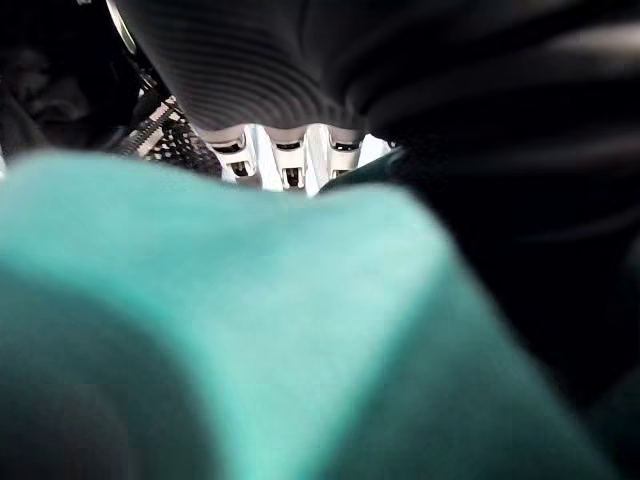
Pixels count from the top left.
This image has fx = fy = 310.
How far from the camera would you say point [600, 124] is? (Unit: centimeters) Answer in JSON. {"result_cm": 7.1}
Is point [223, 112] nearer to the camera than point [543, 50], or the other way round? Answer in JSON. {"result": "point [543, 50]"}
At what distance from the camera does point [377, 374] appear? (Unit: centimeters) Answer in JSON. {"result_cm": 7.3}
